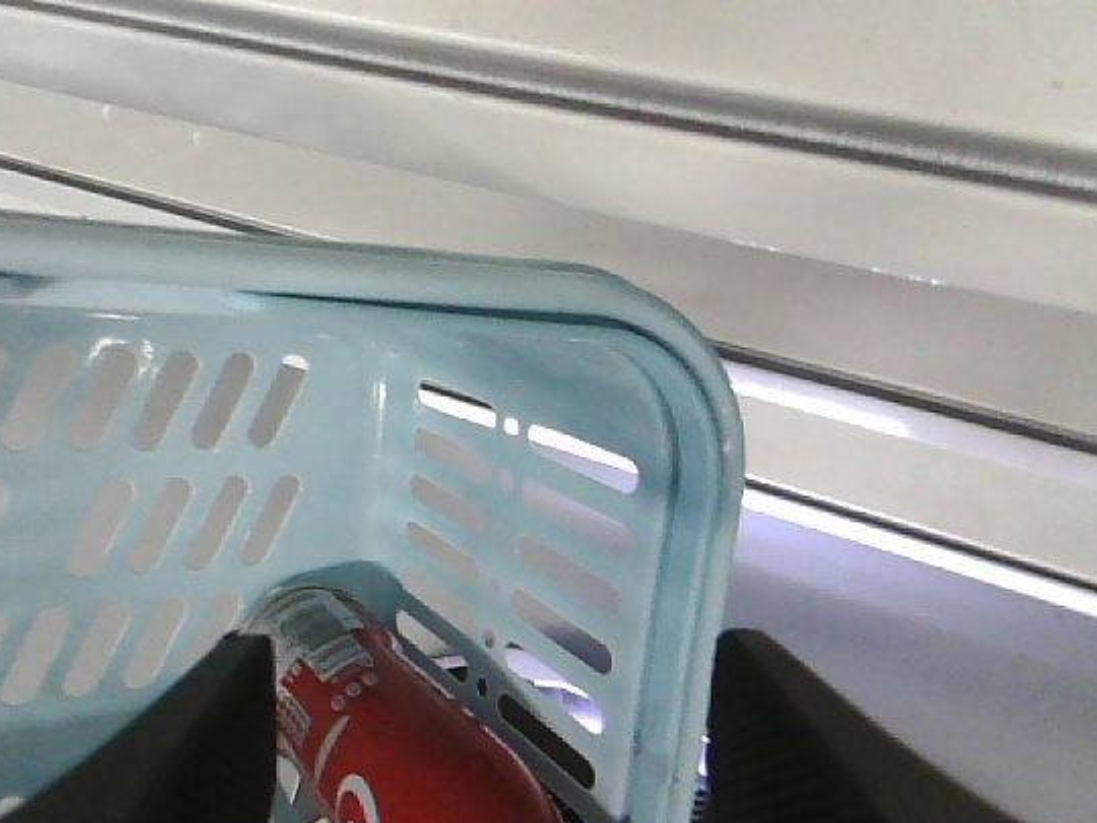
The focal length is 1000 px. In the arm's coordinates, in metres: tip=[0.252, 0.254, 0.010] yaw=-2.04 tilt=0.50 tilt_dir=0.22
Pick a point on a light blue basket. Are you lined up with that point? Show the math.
Light blue basket: pixel (391, 374)
Going straight down, the gripper lands at: (642, 604)
Error right in the picture ≈ -0.099 m
Error up in the picture ≈ 0.060 m
Picture right, in the arm's axes = (cos(yaw), sin(yaw)) = (cos(-2.04), sin(-2.04)) = (-0.452, -0.892)
Picture up, in the arm's axes = (-sin(yaw), cos(yaw)) = (0.892, -0.452)
Move = error right × picture right + error up × picture up = -0.099 × (-0.452, -0.892) + 0.060 × (0.892, -0.452) = (0.098, 0.061) m
Target = tip + move = (0.252, 0.254) + (0.098, 0.061) = (0.350, 0.315) m
Distance to move = √(0.098² + 0.061²) = 0.115 m
Lined up (within 0.02 m)? 0.115 ≥ 0.02, so no
